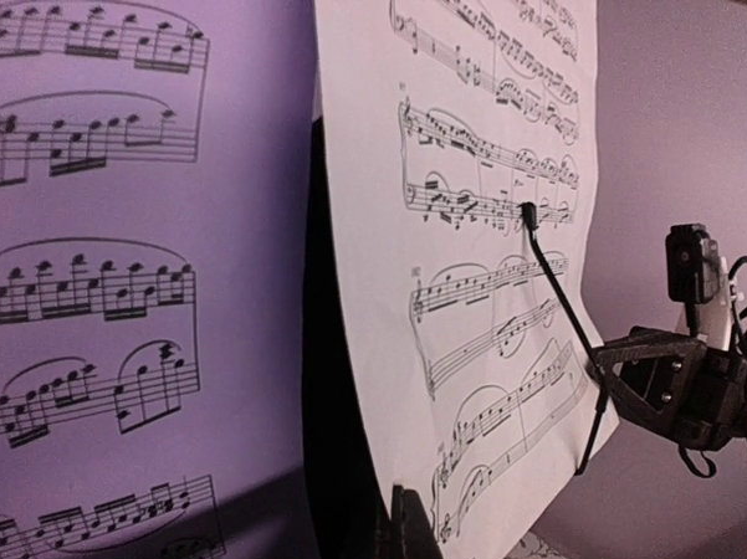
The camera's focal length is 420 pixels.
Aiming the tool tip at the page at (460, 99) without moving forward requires 22 millimeters right and 89 millimeters up.
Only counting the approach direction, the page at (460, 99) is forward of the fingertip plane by 74 millimeters.
